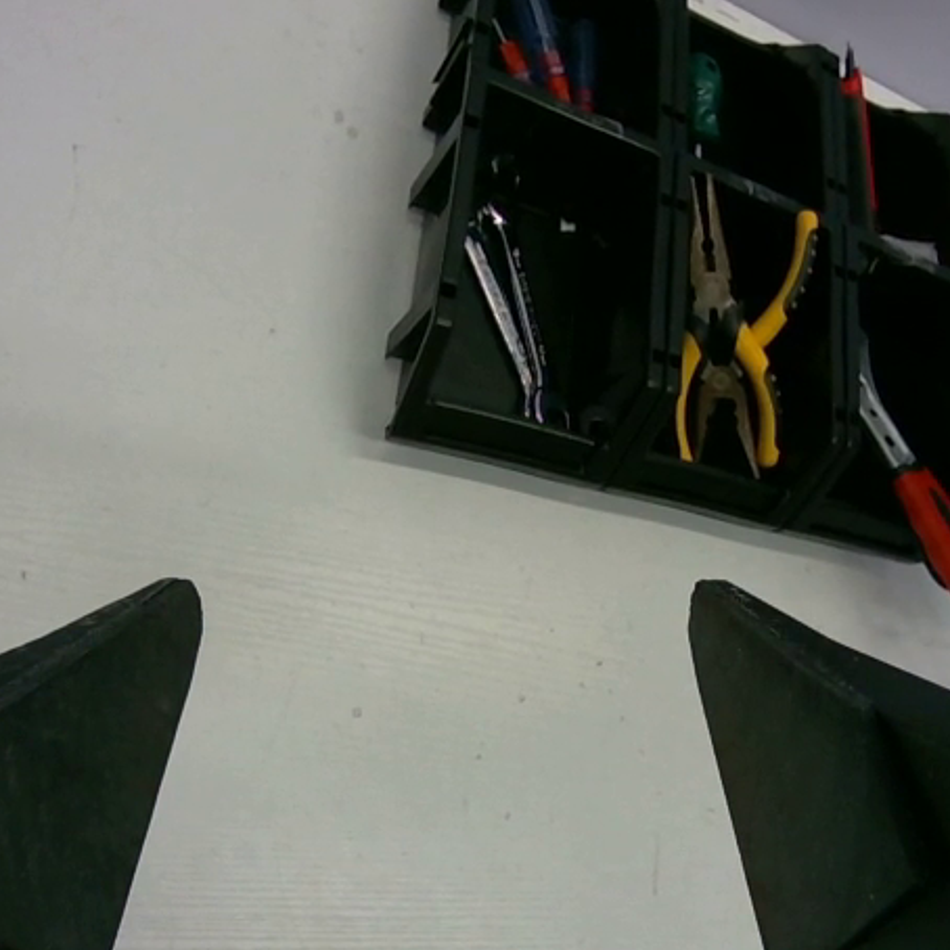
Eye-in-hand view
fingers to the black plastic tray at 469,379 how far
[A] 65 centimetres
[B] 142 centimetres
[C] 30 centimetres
[C] 30 centimetres
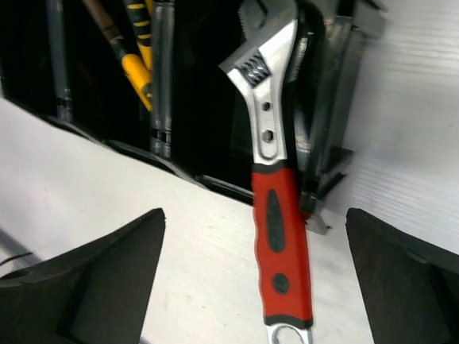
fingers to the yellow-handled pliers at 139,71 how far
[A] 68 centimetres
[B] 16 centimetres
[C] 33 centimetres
[B] 16 centimetres
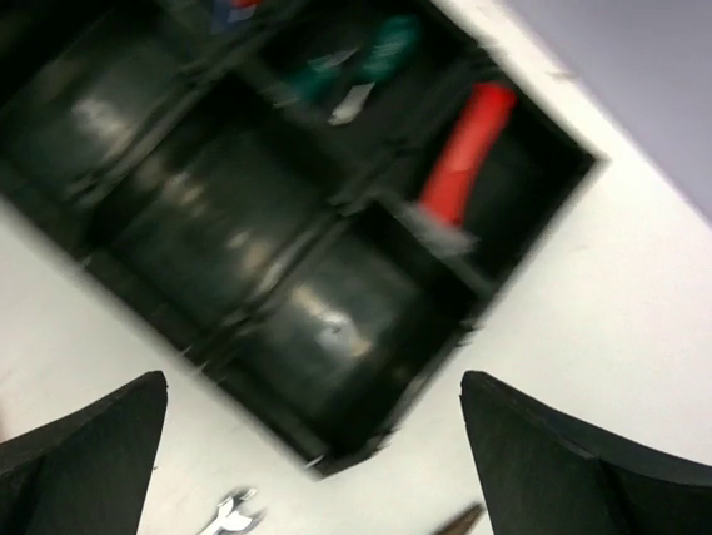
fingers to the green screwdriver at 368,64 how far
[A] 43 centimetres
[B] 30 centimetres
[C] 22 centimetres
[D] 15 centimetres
[B] 30 centimetres
